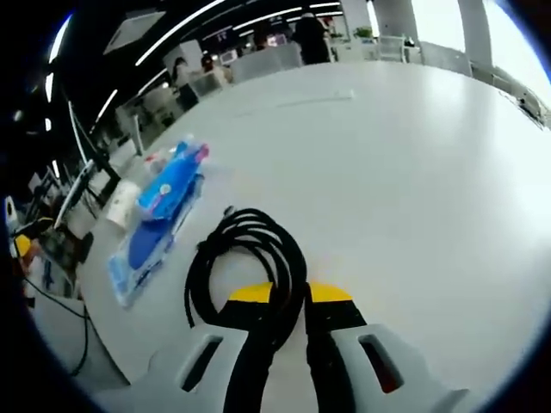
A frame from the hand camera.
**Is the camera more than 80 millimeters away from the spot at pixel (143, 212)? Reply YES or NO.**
YES.

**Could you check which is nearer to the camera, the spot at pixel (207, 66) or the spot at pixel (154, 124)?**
The spot at pixel (207, 66).

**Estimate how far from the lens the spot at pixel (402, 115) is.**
About 231 millimeters.

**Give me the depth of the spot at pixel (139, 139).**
About 1098 millimeters.

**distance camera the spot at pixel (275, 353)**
About 93 millimeters.

